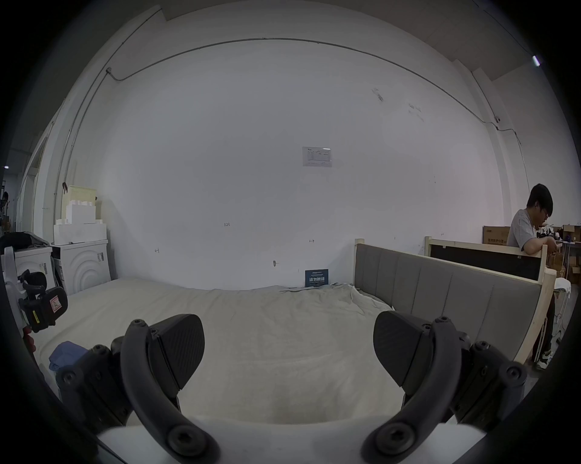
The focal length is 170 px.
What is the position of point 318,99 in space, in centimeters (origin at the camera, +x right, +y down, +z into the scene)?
(23.8, -115.7, 119.6)

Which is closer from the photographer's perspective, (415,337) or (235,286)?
(415,337)

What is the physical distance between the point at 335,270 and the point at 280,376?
955 mm

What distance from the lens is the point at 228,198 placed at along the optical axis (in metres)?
1.172

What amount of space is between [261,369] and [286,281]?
81.4cm

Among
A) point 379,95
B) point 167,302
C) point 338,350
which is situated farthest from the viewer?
point 379,95

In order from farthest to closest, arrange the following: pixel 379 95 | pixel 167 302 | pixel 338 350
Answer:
pixel 379 95 → pixel 167 302 → pixel 338 350

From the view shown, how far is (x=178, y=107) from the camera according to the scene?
1082mm

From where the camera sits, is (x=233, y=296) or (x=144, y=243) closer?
(x=233, y=296)

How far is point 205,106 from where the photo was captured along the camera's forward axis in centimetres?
111.2

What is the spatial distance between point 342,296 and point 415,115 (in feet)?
6.659

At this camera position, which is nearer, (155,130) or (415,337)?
(415,337)

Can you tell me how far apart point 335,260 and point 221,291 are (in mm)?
855

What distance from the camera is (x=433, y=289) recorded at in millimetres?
445

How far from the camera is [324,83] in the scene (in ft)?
3.919

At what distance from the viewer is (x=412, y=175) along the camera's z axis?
4.255 ft

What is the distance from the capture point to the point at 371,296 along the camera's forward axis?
85.3 centimetres

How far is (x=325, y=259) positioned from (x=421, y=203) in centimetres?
109.8

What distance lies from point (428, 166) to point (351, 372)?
1.891m

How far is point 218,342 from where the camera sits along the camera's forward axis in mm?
530

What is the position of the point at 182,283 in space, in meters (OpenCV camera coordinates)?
(-0.857, 0.406, 1.152)

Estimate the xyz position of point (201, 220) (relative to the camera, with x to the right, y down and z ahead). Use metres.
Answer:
(-0.654, -0.093, 1.159)

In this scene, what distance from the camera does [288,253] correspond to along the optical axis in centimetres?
122.4
